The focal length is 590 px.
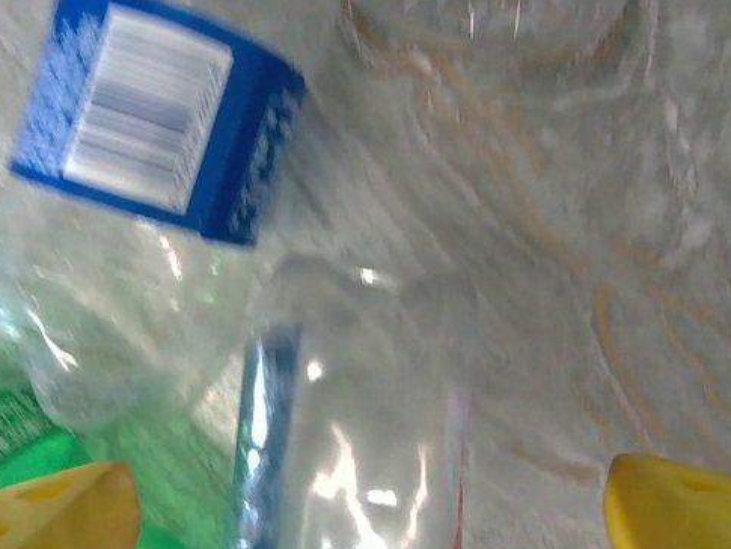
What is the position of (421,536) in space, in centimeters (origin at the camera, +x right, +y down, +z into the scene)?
(1.6, 7.3, 16.5)

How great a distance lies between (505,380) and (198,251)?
0.290 feet

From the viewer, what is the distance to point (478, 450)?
0.162 meters

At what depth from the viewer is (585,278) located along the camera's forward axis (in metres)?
0.155

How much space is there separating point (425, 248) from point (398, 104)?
1.56 inches

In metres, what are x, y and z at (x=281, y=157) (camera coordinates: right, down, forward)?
(-0.020, -0.027, 0.137)

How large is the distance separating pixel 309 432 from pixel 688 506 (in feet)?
0.363

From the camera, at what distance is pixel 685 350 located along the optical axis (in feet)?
0.502

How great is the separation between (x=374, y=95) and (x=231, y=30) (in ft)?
0.179

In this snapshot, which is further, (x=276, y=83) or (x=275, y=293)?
(x=275, y=293)

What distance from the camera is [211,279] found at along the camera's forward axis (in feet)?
0.515

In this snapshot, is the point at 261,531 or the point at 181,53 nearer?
the point at 181,53

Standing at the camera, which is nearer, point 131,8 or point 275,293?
point 131,8

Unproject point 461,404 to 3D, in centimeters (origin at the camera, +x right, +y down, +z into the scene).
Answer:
(2.6, 3.6, 16.2)

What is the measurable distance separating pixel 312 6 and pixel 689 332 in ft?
0.436

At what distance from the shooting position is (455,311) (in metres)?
0.161

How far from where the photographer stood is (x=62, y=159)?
0.111m

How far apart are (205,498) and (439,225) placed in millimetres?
104

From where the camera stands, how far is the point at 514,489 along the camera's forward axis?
16.1 cm

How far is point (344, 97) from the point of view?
0.527ft

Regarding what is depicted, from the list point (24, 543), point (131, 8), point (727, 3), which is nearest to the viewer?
point (24, 543)

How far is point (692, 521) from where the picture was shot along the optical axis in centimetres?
7.1

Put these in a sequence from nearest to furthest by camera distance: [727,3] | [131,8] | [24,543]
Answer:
[24,543], [131,8], [727,3]
